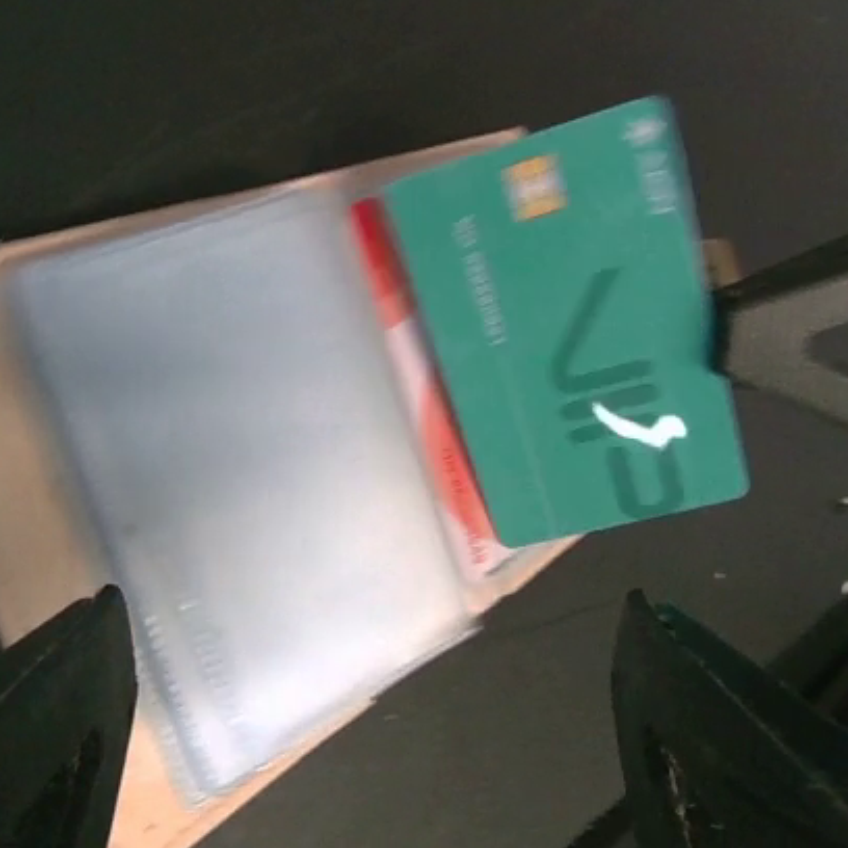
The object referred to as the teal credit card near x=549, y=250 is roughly 3.2 inches long.
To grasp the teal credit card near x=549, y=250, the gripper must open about 2.1 inches.
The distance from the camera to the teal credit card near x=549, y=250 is 6.2 inches.
